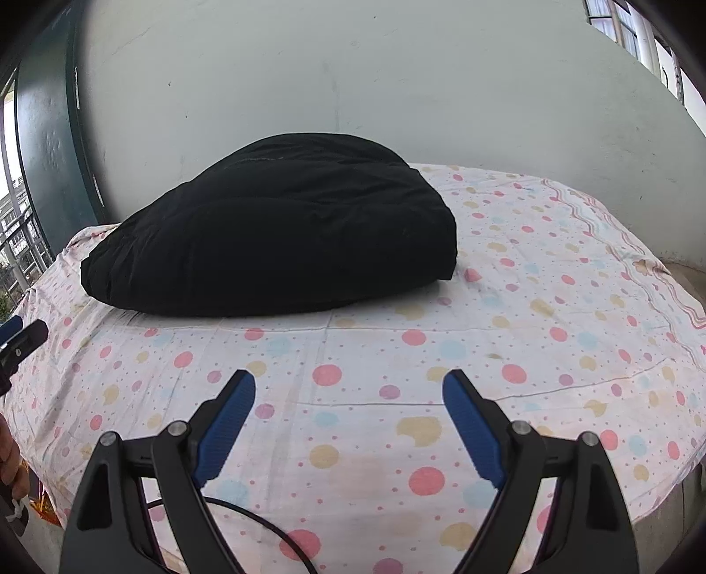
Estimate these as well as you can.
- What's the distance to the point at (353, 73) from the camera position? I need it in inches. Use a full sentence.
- From the lens, the point at (353, 73) is about 20.1 inches away.
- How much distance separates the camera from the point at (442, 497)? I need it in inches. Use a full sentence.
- Relative to the camera, the point at (442, 497) sits at a depth of 5.5 inches.
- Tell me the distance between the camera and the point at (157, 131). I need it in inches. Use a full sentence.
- From the lens, the point at (157, 131) is about 22.8 inches away.
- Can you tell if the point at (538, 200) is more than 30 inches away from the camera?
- No.
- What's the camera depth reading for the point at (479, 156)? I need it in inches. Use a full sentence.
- The z-distance from the camera to the point at (479, 156) is 24.8 inches.
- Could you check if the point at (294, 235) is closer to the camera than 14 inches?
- Yes.
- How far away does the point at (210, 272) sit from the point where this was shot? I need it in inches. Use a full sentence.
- From the viewpoint of this photo, the point at (210, 272) is 10.5 inches away.
